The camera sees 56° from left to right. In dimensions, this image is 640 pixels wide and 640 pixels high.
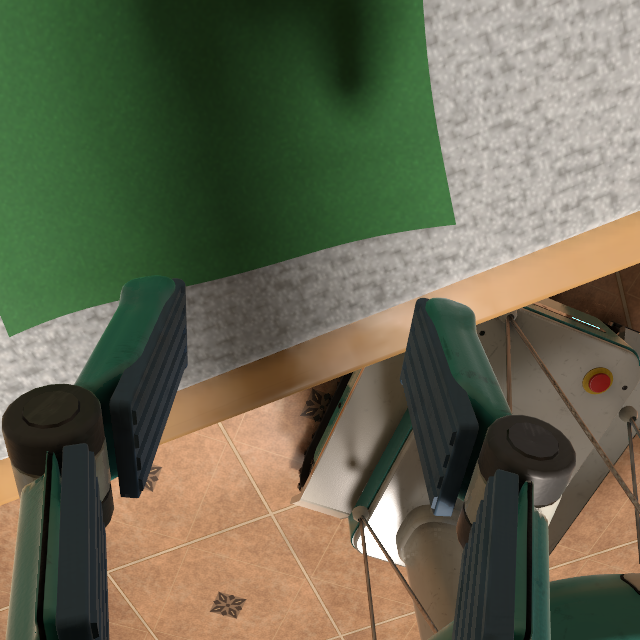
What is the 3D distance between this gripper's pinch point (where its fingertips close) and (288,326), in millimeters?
135

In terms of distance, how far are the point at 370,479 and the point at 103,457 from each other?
40.30 inches

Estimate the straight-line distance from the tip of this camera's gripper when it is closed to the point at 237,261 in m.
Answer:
0.129

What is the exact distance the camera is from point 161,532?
1320 millimetres

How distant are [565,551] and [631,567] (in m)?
0.171

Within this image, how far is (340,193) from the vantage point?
247 millimetres

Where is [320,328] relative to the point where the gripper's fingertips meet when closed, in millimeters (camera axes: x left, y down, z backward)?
(-5, -6, -136)

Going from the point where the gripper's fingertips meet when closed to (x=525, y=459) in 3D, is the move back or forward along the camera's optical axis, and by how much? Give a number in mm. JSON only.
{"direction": "back", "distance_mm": 38}

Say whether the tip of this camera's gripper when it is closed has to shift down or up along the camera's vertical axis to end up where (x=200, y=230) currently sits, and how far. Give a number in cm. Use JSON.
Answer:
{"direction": "up", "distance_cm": 4.7}

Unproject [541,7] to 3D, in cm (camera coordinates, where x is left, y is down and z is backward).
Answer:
(-8.2, -11.5, -22.4)

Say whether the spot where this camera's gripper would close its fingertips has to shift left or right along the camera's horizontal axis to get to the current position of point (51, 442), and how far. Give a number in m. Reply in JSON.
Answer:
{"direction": "left", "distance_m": 0.036}

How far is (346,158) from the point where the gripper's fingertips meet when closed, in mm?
130

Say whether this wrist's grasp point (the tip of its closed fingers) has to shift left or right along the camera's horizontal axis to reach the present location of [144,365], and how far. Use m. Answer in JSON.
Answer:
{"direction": "left", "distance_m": 0.027}

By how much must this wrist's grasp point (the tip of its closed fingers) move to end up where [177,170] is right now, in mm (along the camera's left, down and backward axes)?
(52, -69, -106)

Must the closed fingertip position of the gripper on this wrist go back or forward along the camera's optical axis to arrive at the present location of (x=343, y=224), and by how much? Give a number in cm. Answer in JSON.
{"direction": "forward", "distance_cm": 11.6}

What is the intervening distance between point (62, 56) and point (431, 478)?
203 mm

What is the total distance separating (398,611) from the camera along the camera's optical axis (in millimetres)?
1434

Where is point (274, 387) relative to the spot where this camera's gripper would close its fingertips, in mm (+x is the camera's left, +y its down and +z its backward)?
(17, 24, -163)

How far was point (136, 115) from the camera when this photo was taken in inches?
9.19

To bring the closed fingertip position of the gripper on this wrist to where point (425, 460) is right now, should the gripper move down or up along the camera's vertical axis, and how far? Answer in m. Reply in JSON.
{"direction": "down", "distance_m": 0.019}
